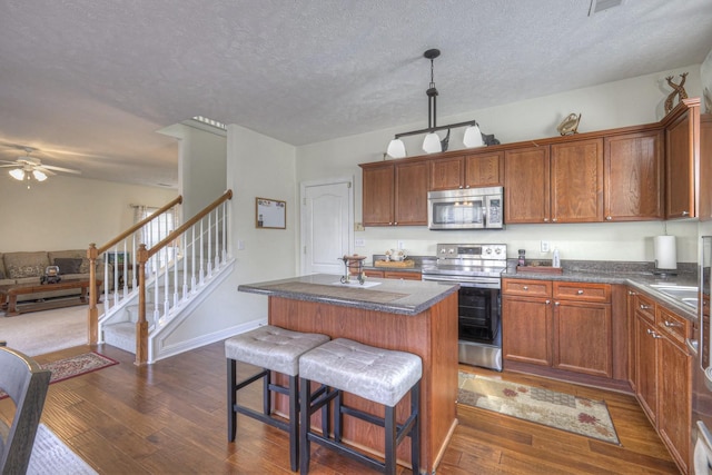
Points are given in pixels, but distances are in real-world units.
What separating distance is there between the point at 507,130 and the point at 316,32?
2333mm

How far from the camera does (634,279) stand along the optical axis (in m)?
2.56

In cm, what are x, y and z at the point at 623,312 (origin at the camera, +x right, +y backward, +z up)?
(214, -256, -60)

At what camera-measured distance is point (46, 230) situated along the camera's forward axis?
6867 millimetres

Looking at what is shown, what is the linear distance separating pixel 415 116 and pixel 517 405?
3148 millimetres

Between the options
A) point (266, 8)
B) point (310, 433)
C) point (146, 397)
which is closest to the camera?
point (310, 433)

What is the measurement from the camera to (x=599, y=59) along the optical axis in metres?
2.64

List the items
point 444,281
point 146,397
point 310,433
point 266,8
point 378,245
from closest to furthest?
1. point 310,433
2. point 266,8
3. point 146,397
4. point 444,281
5. point 378,245

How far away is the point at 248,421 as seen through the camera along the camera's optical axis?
2205 mm

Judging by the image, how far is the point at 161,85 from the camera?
305 cm

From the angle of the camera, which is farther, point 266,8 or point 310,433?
point 266,8

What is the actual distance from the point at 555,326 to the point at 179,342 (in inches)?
149

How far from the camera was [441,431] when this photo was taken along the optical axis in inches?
74.0

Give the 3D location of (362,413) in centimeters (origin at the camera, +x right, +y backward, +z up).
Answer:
(3, -175, -96)

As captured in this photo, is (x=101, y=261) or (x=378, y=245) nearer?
(x=378, y=245)

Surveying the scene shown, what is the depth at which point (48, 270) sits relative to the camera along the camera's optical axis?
5734mm

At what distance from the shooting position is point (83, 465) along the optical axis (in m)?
1.78

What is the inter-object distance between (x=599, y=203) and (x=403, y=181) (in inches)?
76.1

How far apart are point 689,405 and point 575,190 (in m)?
1.91

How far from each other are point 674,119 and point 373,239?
314 cm

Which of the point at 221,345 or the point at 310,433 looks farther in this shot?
the point at 221,345

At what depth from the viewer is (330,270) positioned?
479 cm

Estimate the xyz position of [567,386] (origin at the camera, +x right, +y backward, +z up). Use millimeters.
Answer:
(1807, -2727, -1271)
